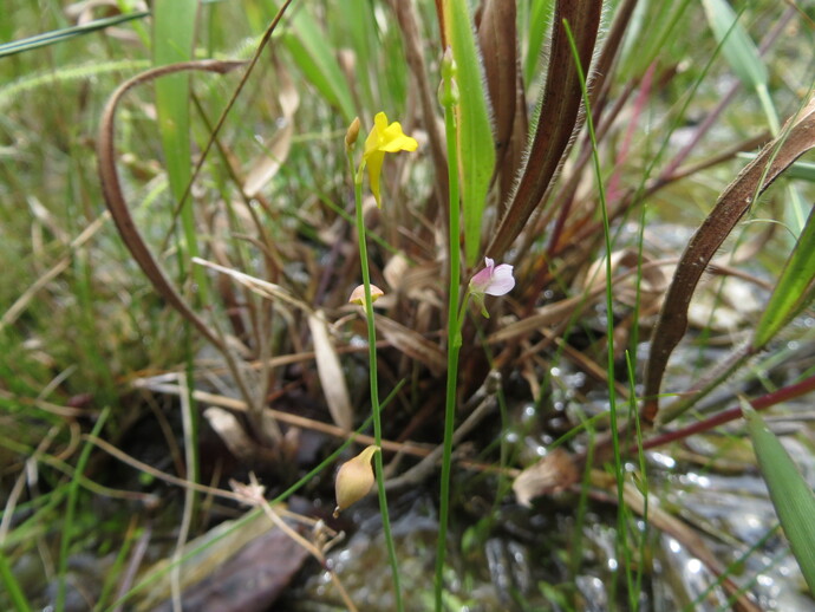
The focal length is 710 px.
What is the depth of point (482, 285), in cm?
7.0
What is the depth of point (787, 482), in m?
0.07
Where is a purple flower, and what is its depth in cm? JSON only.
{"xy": [491, 282], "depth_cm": 7.0}
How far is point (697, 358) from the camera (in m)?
0.16
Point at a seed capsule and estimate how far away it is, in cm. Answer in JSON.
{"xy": [354, 480], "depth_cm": 7.0}
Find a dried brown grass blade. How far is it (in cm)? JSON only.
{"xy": [121, 202], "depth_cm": 10.2}
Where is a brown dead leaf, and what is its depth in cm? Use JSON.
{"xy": [331, 372], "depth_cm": 11.7}
